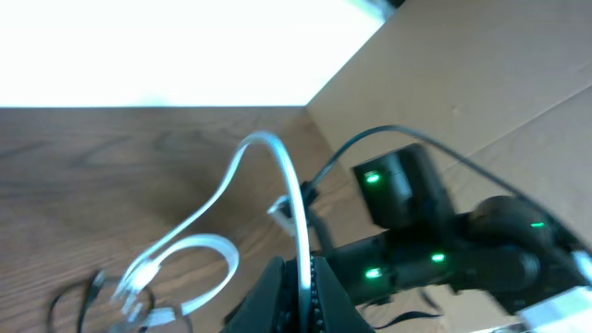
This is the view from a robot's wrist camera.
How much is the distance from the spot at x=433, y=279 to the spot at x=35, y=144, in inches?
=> 21.3 inches.
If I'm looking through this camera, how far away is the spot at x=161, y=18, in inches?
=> 17.4 inches.
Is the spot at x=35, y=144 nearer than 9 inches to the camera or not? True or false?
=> False.
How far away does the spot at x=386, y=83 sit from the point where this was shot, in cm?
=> 81.9 centimetres.
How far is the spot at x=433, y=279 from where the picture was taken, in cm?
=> 24.8 centimetres.
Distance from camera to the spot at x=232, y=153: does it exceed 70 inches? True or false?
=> False.
